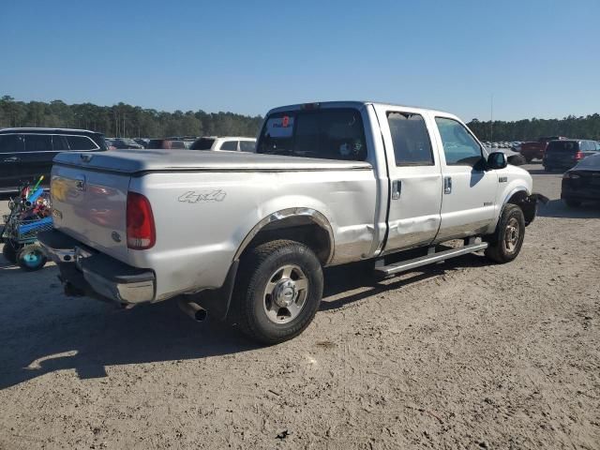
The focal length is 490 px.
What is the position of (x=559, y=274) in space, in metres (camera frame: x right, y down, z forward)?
(3.35, 0.64, 6.31)

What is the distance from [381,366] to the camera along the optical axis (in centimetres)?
373

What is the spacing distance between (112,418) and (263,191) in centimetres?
183

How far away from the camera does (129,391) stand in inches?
132

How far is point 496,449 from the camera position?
2.74 meters

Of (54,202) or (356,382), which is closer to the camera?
(356,382)

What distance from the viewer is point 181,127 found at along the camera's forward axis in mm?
78562

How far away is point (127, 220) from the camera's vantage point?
126 inches

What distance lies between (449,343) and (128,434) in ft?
8.60

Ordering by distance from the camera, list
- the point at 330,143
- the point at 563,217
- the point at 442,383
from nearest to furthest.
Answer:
the point at 442,383, the point at 330,143, the point at 563,217

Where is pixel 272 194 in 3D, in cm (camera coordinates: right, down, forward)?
(-21, -23, 375)

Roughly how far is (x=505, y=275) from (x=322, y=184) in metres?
3.41

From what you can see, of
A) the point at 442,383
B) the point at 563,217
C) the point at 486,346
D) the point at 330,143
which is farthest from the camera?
the point at 563,217

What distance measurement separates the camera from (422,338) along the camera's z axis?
4242 millimetres

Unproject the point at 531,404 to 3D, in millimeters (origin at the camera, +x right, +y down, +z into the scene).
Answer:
(1515, 1177, 3201)

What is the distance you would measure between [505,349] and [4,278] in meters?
5.72

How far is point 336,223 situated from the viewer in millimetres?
4262

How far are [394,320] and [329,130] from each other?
204cm

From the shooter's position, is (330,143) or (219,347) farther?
(330,143)

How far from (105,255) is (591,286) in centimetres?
537

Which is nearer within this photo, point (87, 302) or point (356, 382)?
point (356, 382)

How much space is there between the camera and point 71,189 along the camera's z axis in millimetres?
3955

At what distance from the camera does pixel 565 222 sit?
413 inches
